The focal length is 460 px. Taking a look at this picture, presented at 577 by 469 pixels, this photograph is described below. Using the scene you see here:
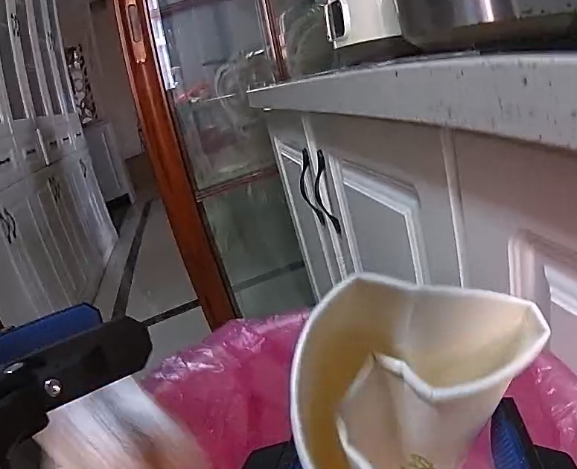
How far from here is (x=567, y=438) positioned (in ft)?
0.46

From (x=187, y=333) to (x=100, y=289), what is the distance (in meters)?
1.12

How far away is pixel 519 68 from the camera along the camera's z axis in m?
0.18

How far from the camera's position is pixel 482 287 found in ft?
1.07

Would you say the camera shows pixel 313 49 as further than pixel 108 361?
Yes

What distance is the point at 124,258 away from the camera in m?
3.05

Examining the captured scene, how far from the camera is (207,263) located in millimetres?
1230

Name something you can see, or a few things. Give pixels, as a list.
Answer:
- crushed paper cup (404,395)

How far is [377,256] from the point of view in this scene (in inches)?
22.38

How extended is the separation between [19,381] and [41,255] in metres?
2.08

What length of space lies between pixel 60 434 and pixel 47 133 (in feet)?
8.76

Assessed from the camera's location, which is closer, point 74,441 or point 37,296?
point 74,441

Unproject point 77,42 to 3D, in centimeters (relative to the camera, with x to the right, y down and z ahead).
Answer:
(-244.3, -214.0, 440.6)

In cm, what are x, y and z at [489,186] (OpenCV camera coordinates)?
(12.6, -3.3, 27.3)

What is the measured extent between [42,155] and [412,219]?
2.38m

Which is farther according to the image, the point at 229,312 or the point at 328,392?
the point at 229,312

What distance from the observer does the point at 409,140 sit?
1.192ft

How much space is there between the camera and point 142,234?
3.52m
